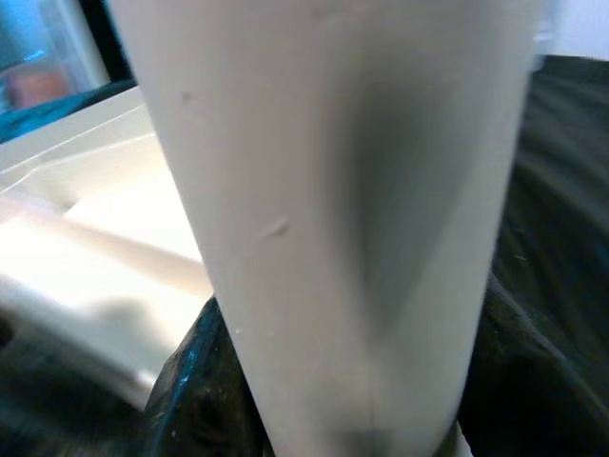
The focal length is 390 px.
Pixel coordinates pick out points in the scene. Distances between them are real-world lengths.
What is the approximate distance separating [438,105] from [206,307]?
2.10 inches

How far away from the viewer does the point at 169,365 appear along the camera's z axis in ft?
0.208

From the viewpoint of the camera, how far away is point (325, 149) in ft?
0.146

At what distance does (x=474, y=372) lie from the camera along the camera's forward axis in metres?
0.061

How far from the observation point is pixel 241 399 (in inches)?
2.38

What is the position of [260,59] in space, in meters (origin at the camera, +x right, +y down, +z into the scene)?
(-0.005, -0.017, 0.040)

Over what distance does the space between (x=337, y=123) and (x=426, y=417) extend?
46 millimetres

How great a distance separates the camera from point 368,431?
0.188 feet

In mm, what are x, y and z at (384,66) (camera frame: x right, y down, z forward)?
(8, -17, 41)

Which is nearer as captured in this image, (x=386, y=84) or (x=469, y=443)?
(x=386, y=84)

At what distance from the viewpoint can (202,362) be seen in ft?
0.197

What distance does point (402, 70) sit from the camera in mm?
41

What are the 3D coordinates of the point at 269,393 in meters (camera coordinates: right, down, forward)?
(-0.005, 0.026, 0.059)

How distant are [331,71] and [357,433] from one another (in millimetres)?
51

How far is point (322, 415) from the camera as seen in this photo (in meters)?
0.057

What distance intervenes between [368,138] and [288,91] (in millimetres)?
10

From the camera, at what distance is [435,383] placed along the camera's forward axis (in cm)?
5.7

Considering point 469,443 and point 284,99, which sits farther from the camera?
point 469,443
